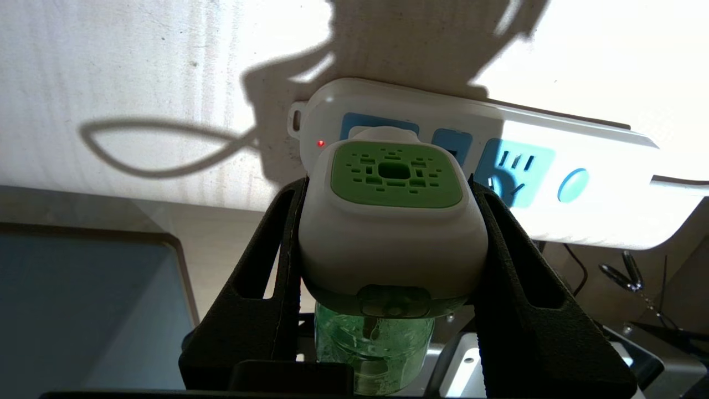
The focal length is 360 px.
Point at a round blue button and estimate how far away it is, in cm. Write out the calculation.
Pixel: (572, 184)
Edges: (562, 201), (584, 168)
Size in the image = sqrt((584 - 562)^2 + (201 - 168)^2) = 40 px
True size: about 1.9 cm
Depth = focal length * true size / size in the image = 360 * 1.9 / 40 = 17.1 cm
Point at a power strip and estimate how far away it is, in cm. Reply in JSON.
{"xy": [554, 172], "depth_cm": 17.0}
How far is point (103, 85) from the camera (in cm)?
18.0
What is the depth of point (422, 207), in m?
0.08
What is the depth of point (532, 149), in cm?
16.5
